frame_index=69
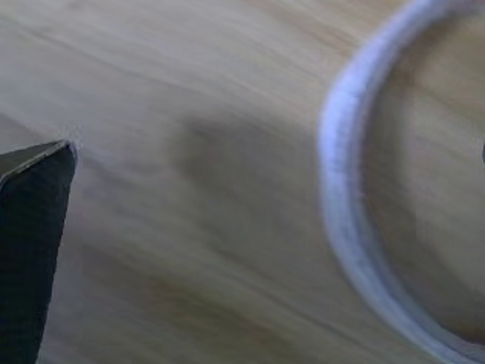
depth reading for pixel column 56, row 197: 9.4 centimeters
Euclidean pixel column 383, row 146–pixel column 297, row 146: 1.9 centimeters
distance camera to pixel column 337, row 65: 13.1 centimeters
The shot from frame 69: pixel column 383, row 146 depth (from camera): 13.1 centimeters
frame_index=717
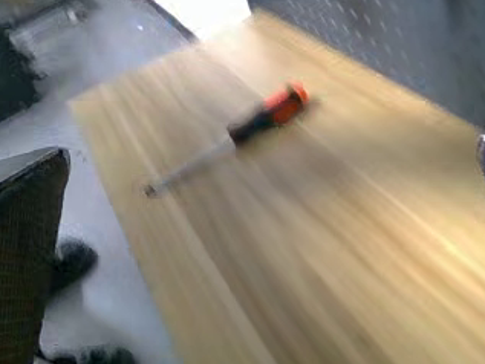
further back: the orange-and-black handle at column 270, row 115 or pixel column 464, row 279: the orange-and-black handle at column 270, row 115
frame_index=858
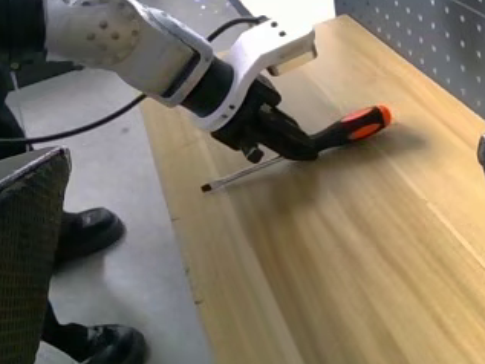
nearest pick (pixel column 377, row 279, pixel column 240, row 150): pixel column 377, row 279
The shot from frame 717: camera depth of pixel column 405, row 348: 34.7 centimeters
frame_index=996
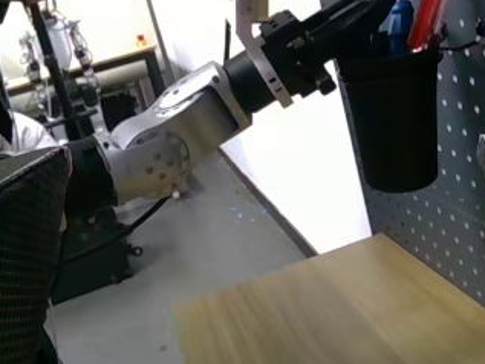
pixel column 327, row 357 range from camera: 57.6 centimeters
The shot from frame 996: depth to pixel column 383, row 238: 77.9 centimeters
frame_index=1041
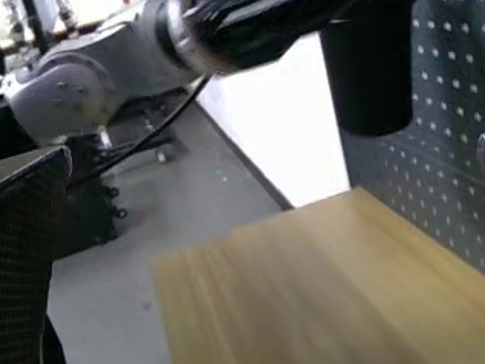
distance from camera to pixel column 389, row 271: 59.2 centimeters
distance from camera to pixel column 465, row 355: 46.3 centimeters
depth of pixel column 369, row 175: 76.5 centimeters
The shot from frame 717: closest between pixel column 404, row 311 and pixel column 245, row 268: pixel column 404, row 311
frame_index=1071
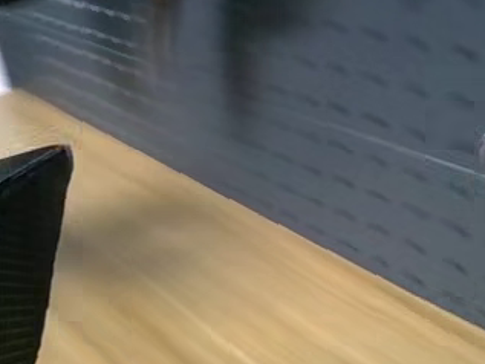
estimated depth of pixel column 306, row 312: 35.2 centimeters
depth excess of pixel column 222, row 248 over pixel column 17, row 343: 32.3 centimeters
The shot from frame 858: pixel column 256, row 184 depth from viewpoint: 50.9 centimeters
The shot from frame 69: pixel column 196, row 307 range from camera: 12.7 centimeters
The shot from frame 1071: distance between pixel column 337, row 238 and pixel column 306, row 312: 7.3 centimeters
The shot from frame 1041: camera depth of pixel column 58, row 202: 9.8 centimeters
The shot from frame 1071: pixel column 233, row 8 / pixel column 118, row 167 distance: 20.0 centimeters
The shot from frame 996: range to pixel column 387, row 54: 45.3 centimeters
